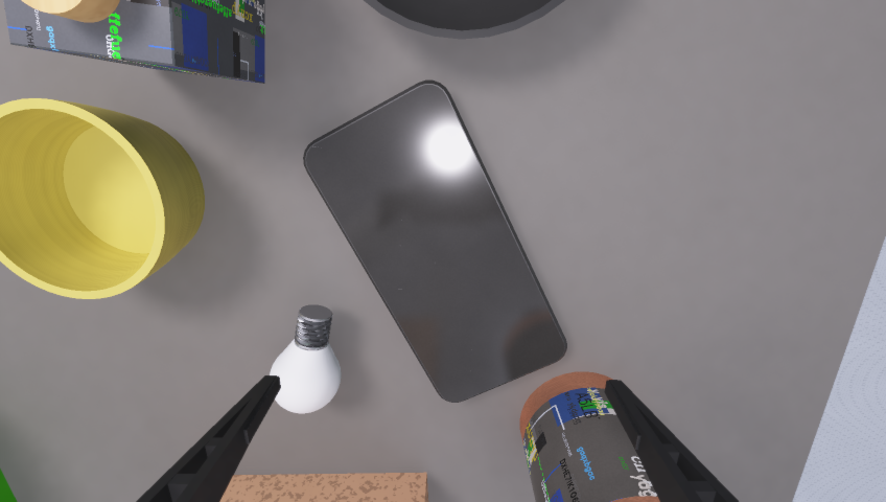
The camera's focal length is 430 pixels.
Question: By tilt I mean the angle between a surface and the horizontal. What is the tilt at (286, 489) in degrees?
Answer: 90

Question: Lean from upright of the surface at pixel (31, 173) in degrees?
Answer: 10

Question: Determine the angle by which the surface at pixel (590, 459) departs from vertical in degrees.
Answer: 0

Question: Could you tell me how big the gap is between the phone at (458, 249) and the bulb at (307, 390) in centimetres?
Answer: 2.5

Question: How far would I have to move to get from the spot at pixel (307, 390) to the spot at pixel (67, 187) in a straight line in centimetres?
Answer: 15.6

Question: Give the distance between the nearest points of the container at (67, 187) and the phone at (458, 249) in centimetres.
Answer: 5.2

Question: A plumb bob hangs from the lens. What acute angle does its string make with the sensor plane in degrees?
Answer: 73

